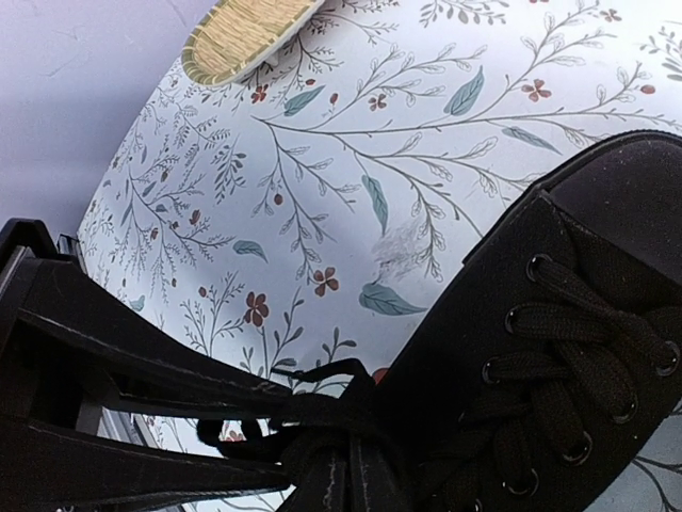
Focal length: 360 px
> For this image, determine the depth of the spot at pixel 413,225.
roughly 16.1 centimeters
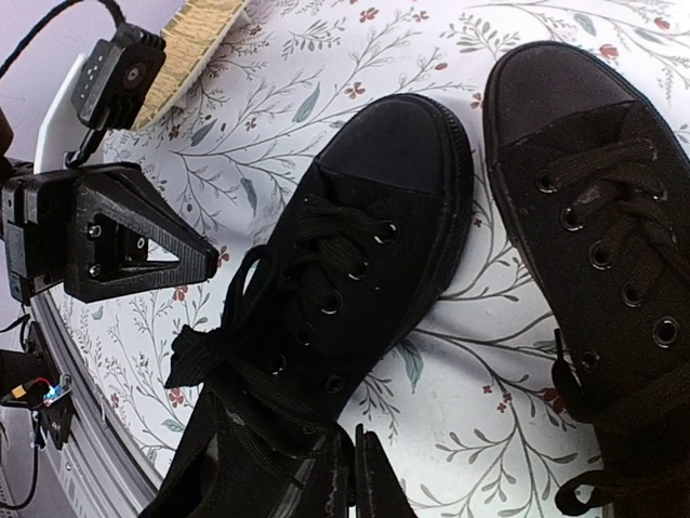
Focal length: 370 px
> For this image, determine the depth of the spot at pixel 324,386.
roughly 13.2 centimeters
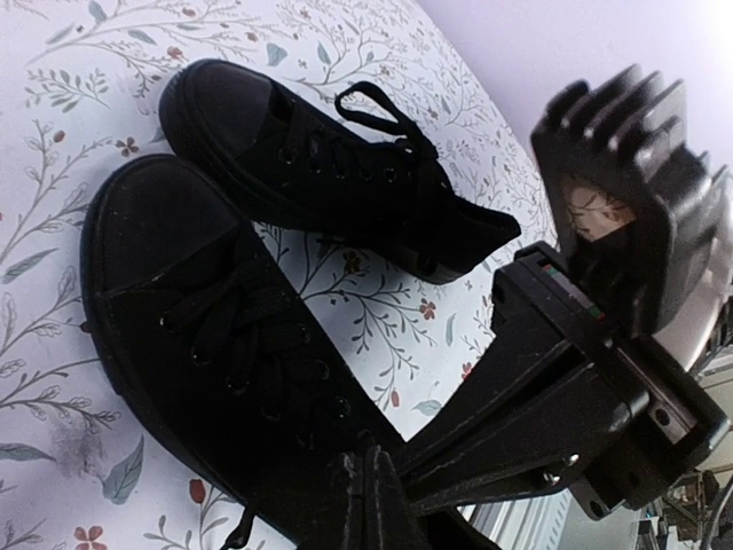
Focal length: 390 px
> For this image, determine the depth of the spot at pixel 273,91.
roughly 19.6 centimeters
